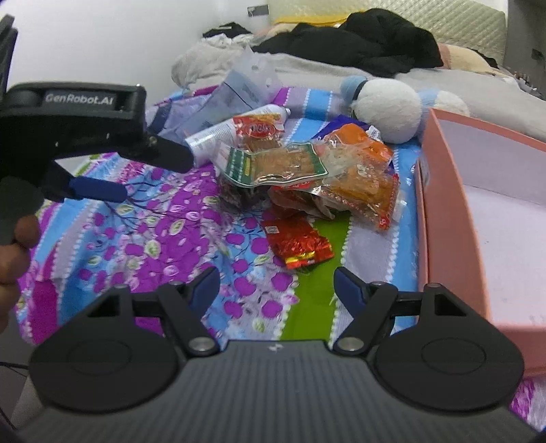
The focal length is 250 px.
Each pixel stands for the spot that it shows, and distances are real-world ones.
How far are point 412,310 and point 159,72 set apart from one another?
1676mm

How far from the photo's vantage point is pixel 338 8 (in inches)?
50.70

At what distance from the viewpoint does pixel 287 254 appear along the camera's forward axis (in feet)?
0.83

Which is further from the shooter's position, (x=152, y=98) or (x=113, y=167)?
(x=152, y=98)

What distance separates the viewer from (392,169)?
0.35 metres

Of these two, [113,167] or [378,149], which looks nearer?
[378,149]

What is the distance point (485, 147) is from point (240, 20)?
210.7 centimetres

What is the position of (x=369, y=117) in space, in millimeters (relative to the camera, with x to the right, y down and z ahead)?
(164, -166, 408)

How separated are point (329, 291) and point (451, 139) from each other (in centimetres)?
27.9

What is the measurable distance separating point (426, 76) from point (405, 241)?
65.8cm

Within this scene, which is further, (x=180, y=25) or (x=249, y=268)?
(x=180, y=25)

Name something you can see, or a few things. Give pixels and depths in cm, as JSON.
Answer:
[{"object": "red foil packet", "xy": [297, 244], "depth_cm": 26.0}]

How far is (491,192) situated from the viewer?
12.15 inches

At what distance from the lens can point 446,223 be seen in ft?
0.60

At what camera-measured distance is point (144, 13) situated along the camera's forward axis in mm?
976

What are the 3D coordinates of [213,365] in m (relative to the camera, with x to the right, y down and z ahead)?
(-0.014, 0.035, 0.048)

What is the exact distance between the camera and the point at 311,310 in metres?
0.22

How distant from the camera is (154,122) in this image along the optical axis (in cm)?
46.3
